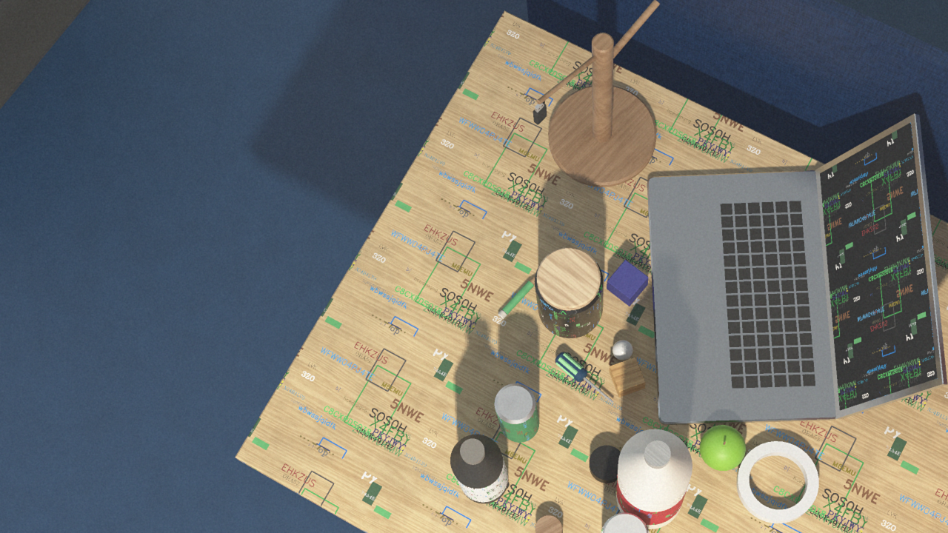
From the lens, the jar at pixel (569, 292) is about 2.0 meters away.
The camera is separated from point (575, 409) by 2.1 meters.
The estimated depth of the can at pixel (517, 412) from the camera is 2.0 meters.
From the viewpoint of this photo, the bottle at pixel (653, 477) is 1.8 meters away.
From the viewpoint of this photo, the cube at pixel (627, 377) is 2.1 meters away.
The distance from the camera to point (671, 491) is 1.9 meters.
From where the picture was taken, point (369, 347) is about 2.2 meters away.
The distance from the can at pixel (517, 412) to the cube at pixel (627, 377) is 0.2 meters.
